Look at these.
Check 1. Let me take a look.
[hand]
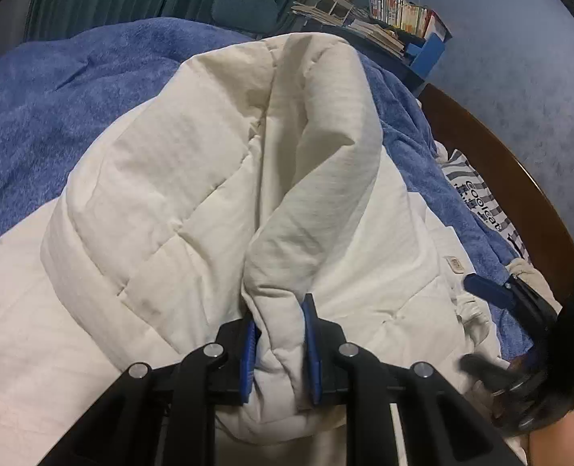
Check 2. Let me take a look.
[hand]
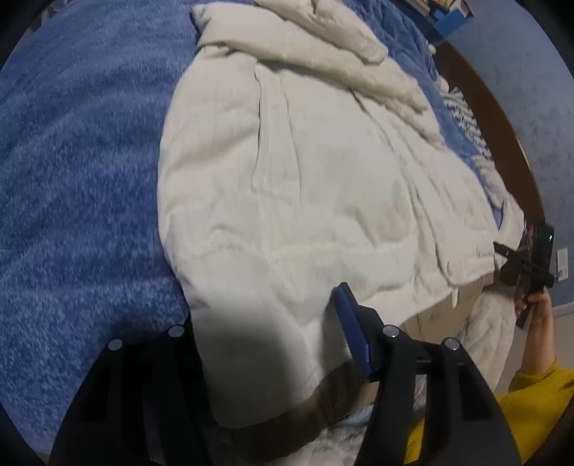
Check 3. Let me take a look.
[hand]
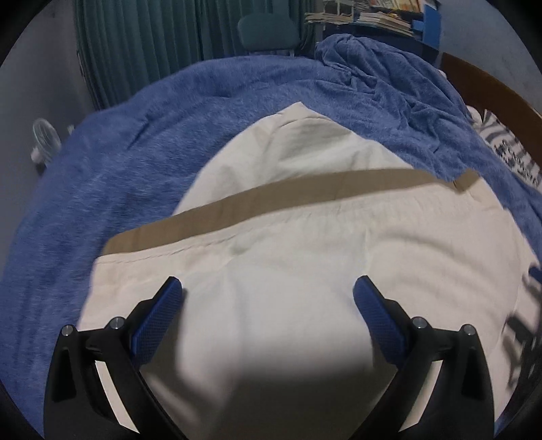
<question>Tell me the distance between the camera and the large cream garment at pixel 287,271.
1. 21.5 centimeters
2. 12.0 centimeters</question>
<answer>2</answer>
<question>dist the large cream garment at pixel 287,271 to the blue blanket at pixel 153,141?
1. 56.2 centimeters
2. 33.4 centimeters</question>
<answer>2</answer>
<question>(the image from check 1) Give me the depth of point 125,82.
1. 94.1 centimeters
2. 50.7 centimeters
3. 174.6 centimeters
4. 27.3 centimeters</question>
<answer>4</answer>
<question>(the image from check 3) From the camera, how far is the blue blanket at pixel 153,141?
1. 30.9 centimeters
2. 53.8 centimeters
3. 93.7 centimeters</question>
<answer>1</answer>
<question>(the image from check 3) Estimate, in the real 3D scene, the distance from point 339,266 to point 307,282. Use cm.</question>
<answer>2.2 centimeters.</answer>
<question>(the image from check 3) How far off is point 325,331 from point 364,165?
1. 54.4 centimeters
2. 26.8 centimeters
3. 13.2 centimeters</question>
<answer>3</answer>
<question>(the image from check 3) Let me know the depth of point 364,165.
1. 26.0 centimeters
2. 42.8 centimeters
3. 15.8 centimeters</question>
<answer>3</answer>
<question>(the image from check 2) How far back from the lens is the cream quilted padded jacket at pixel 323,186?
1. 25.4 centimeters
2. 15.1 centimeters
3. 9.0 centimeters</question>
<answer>2</answer>
